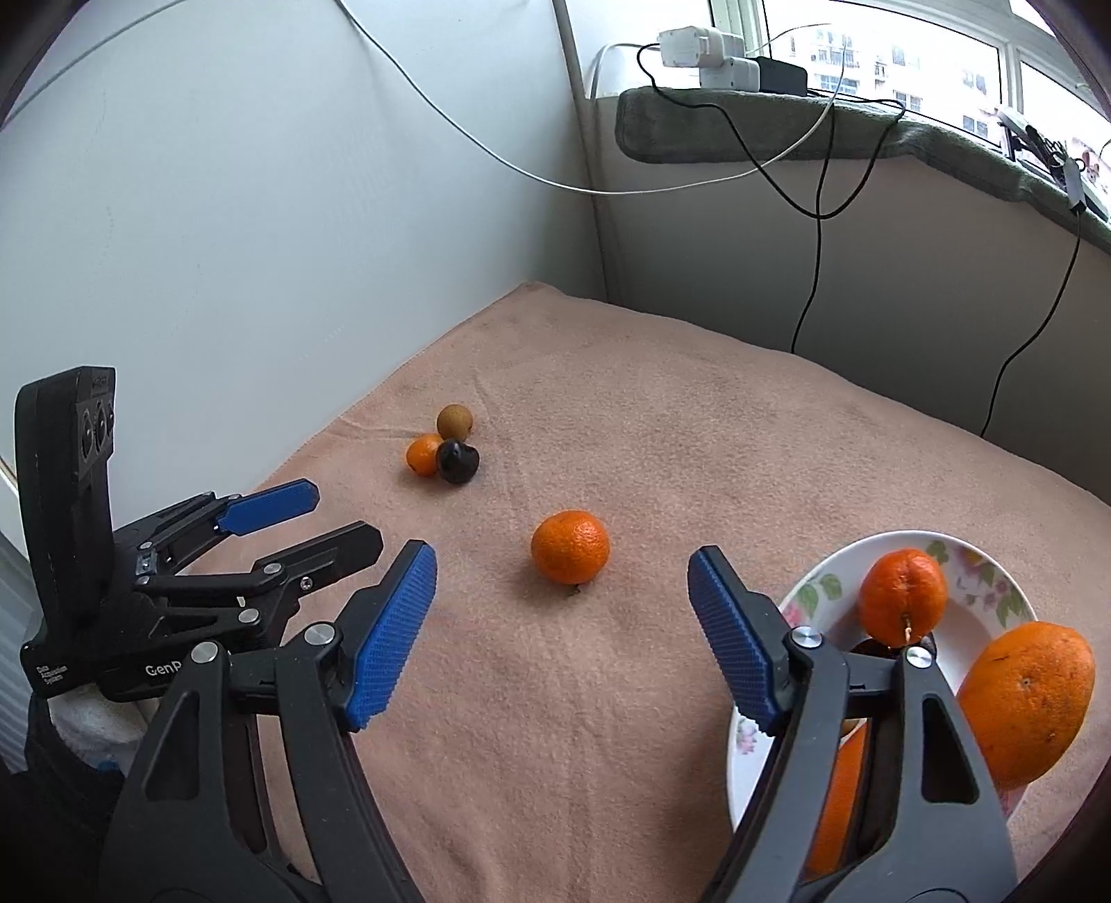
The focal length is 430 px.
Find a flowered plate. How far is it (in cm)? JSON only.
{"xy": [827, 597], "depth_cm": 14.6}
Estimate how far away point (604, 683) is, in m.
0.16
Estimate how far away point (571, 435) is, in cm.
27.3
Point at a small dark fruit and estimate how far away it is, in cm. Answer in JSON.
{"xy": [457, 462], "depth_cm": 25.4}
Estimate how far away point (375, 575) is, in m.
0.22
